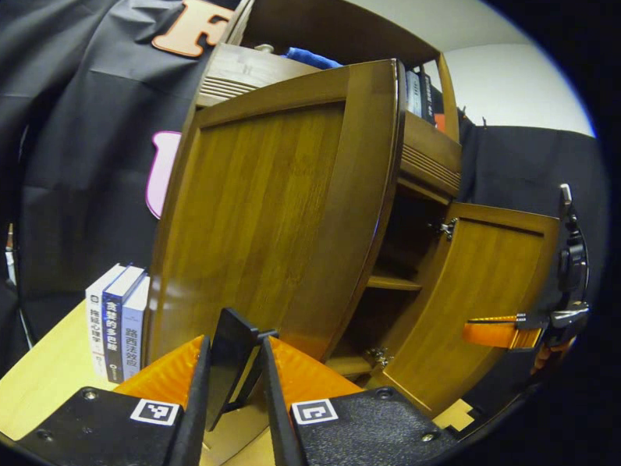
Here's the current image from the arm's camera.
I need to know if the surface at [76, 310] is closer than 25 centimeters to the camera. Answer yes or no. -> No
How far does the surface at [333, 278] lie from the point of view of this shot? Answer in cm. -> About 12.4 centimeters
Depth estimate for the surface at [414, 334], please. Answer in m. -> About 0.498 meters
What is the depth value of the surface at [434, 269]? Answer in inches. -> About 19.7 inches
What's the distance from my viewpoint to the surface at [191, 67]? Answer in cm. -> About 52.1 centimeters
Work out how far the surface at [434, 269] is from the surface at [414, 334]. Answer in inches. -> About 6.6 inches
